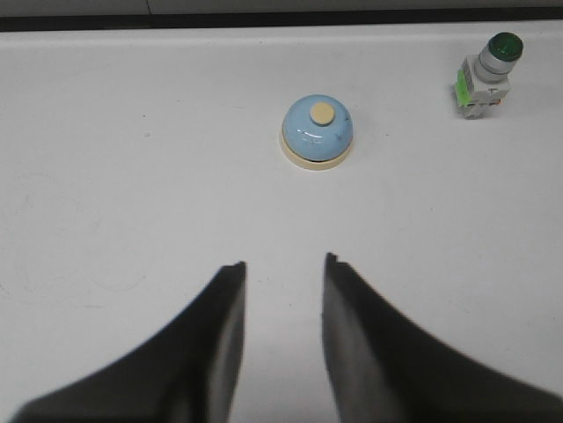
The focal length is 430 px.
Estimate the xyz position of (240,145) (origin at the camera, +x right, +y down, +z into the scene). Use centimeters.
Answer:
(-3.7, -4.1, 38.1)

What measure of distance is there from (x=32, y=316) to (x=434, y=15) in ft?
1.470

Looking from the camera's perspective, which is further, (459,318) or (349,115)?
(349,115)

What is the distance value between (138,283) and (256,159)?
138 millimetres

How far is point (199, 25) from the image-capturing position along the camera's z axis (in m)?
0.430

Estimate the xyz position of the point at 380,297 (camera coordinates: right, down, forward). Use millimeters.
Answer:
(22, 24, 98)

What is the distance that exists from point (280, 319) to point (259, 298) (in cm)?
2.2

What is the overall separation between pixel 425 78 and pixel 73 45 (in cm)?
33.6

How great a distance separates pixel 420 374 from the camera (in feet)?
0.218

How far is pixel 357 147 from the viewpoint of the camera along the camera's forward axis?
15.19 inches

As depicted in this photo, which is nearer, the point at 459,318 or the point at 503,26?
the point at 459,318

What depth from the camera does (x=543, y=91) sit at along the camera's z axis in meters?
0.414

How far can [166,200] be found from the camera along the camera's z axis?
0.358 metres

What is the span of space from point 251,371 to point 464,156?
25.5cm

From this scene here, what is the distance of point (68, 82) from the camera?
1.297 feet

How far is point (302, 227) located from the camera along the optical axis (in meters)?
0.354

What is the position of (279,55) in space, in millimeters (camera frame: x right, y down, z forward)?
(-3, -132, 420)

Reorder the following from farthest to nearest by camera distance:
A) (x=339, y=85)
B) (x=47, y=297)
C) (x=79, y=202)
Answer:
(x=339, y=85) > (x=79, y=202) > (x=47, y=297)

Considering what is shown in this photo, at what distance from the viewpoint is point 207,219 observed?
1.159 ft

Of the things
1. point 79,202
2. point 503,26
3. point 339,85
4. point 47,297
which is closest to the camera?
point 47,297

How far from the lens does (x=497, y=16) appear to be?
44.5cm

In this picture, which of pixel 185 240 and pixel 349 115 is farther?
pixel 349 115

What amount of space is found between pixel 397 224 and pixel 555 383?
0.159m
